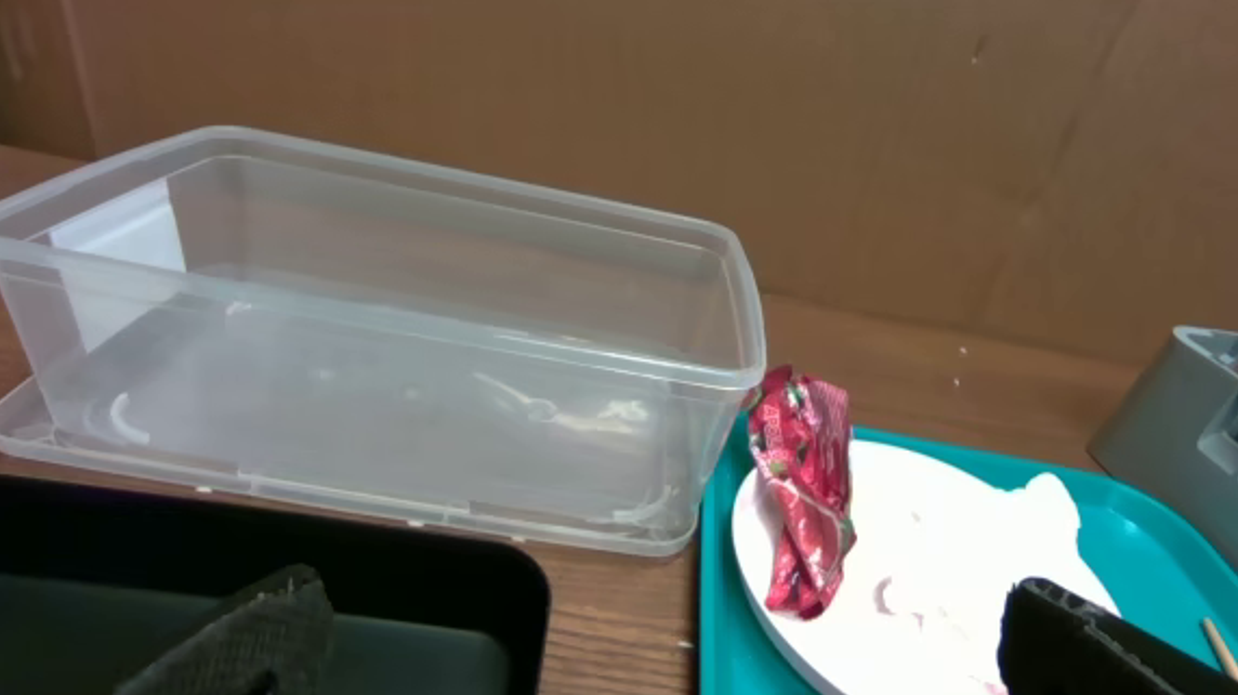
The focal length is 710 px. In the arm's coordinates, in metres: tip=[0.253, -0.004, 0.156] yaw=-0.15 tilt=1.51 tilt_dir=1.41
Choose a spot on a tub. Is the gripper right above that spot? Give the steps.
Tub: at (364, 336)
Going straight down, the gripper lands: below the picture
Gap right in the picture ≈ -0.101 m
Gap up in the picture ≈ 0.168 m
Picture right, in the arm's axes = (cos(yaw), sin(yaw)) = (cos(-0.15), sin(-0.15)) = (0.989, -0.149)
Picture up, in the arm's axes = (-sin(yaw), cos(yaw)) = (0.149, 0.989)
Move = gap right * picture right + gap up * picture up = -0.101 * (0.989, -0.149) + 0.168 * (0.149, 0.989) = (-0.075, 0.181) m
Goal = tip + move = (0.253, -0.004) + (-0.075, 0.181) = (0.178, 0.177) m
Length of the move = sqrt((-0.075)^2 + 0.181^2) = 0.196 m
Lined up (within 0.02 m)? 0.196 >= 0.02, so no
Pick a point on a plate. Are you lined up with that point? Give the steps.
Plate: at (925, 572)
Going straight down, the gripper lands: below the picture
Gap right in the picture ≈ 0.168 m
Gap up in the picture ≈ 0.188 m
Picture right, in the arm's axes = (cos(yaw), sin(yaw)) = (cos(-0.15), sin(-0.15)) = (0.989, -0.149)
Picture up, in the arm's axes = (-sin(yaw), cos(yaw)) = (0.149, 0.989)
Move = gap right * picture right + gap up * picture up = 0.168 * (0.989, -0.149) + 0.188 * (0.149, 0.989) = (0.194, 0.161) m
Goal = tip + move = (0.253, -0.004) + (0.194, 0.161) = (0.447, 0.157) m
Length of the move = sqrt(0.194^2 + 0.161^2) = 0.252 m
Lined up (within 0.02 m)? 0.252 >= 0.02, so no
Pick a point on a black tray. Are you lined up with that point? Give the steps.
Black tray: at (407, 613)
Going straight down, the gripper lands: below the picture
Gap right in the picture ≈ -0.065 m
Gap up in the picture ≈ 0.118 m
Picture right, in the arm's axes = (cos(yaw), sin(yaw)) = (cos(-0.15), sin(-0.15)) = (0.989, -0.149)
Picture up, in the arm's axes = (-sin(yaw), cos(yaw)) = (0.149, 0.989)
Move = gap right * picture right + gap up * picture up = -0.065 * (0.989, -0.149) + 0.118 * (0.149, 0.989) = (-0.047, 0.126) m
Goal = tip + move = (0.253, -0.004) + (-0.047, 0.126) = (0.206, 0.122) m
Length of the move = sqrt((-0.047)^2 + 0.126^2) = 0.134 m
Lined up (within 0.02 m)? 0.134 >= 0.02, so no
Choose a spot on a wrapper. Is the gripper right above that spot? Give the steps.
Wrapper: at (799, 496)
Going straight down, the gripper lands: below the picture
Gap right in the picture ≈ 0.094 m
Gap up in the picture ≈ 0.195 m
Picture right, in the arm's axes = (cos(yaw), sin(yaw)) = (cos(-0.15), sin(-0.15)) = (0.989, -0.149)
Picture up, in the arm's axes = (-sin(yaw), cos(yaw)) = (0.149, 0.989)
Move = gap right * picture right + gap up * picture up = 0.094 * (0.989, -0.149) + 0.195 * (0.149, 0.989) = (0.122, 0.179) m
Goal = tip + move = (0.253, -0.004) + (0.122, 0.179) = (0.375, 0.175) m
Length of the move = sqrt(0.122^2 + 0.179^2) = 0.217 m
Lined up (within 0.02 m)? 0.217 >= 0.02, so no
